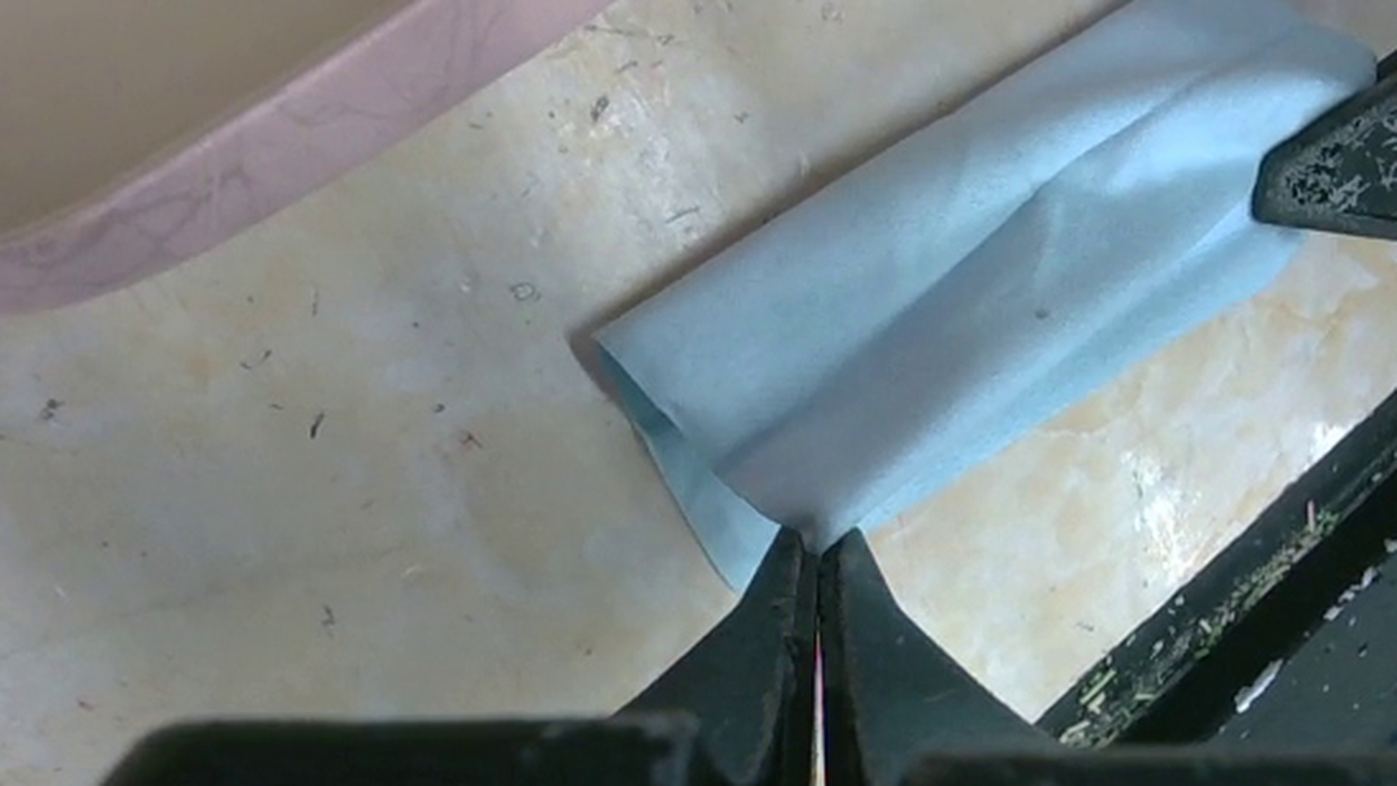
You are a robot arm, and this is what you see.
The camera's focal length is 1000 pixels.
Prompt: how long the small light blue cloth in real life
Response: 139 millimeters

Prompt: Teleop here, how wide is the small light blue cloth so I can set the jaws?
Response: 57 millimeters

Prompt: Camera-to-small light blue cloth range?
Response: 161 millimeters

